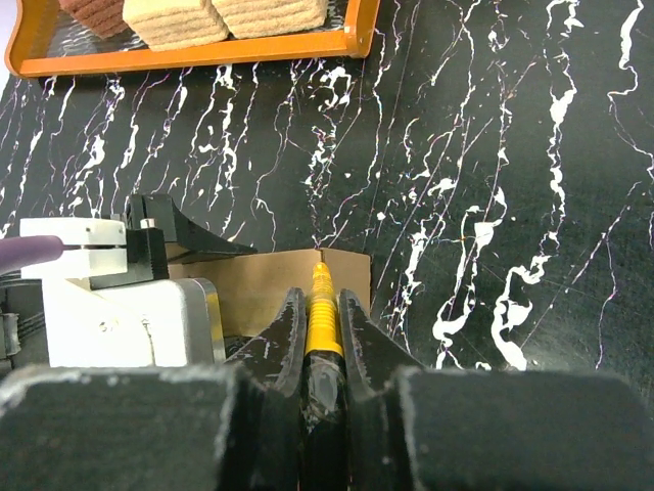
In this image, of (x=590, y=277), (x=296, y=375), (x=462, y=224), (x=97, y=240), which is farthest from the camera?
(x=462, y=224)

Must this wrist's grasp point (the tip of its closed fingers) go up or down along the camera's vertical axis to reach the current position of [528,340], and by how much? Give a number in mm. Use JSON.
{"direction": "down", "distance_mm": 42}

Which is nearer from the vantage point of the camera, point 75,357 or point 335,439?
point 335,439

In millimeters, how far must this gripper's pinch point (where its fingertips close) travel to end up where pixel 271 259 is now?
101

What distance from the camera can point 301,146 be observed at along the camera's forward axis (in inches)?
14.52

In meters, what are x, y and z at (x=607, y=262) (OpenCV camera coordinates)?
(0.184, 0.008, 0.263)

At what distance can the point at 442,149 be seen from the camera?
32.0cm

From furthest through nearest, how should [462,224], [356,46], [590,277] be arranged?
[356,46], [462,224], [590,277]

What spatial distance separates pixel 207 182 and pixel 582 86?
33.2cm

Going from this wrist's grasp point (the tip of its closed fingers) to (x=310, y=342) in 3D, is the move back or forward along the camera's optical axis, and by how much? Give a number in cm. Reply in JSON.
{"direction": "back", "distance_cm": 4.3}

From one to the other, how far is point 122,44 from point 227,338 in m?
0.435

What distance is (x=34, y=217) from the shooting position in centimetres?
50.2

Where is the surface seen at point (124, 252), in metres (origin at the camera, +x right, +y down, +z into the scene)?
(-0.058, 0.001, 0.112)

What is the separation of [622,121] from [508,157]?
77 millimetres

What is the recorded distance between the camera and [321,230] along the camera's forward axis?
34.4cm

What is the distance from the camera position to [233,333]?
249 millimetres

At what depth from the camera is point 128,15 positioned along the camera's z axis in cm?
38.8

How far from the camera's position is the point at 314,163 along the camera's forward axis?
36.0cm

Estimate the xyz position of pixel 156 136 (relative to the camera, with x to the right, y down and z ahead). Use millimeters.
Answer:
(-193, -125, 441)

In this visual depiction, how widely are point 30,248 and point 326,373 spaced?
0.237 feet

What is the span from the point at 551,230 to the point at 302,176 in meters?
0.205

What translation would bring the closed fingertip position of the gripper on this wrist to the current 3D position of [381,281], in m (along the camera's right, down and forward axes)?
(0.042, 0.006, 0.166)

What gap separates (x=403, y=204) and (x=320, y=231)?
7.4 centimetres

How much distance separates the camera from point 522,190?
0.956 feet

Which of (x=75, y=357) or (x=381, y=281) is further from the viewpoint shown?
(x=381, y=281)

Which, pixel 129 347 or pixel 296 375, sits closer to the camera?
pixel 296 375

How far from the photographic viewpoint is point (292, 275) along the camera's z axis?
236 millimetres
